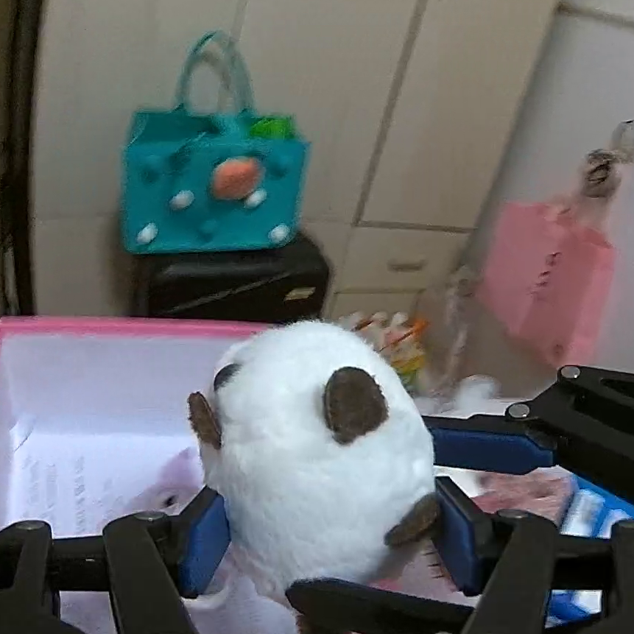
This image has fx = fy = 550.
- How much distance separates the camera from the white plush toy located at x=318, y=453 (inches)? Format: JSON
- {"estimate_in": 5.2}
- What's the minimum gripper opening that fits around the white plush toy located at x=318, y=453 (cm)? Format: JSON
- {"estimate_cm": 6.0}
